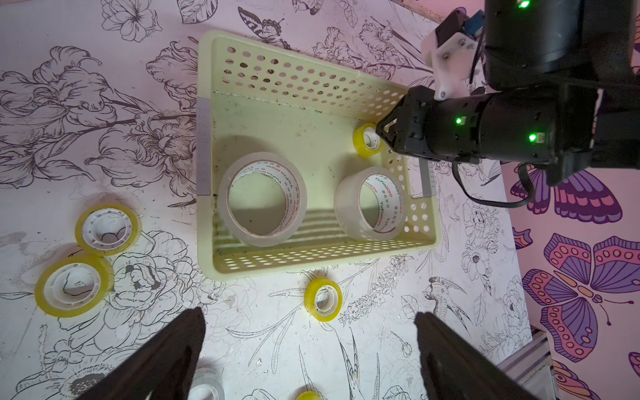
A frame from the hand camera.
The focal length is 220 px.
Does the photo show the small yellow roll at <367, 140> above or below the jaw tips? above
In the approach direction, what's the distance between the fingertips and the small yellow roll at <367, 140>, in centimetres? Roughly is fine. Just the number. 30
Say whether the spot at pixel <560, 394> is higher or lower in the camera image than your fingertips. lower
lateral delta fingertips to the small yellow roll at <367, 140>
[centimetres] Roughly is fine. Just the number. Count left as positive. -10
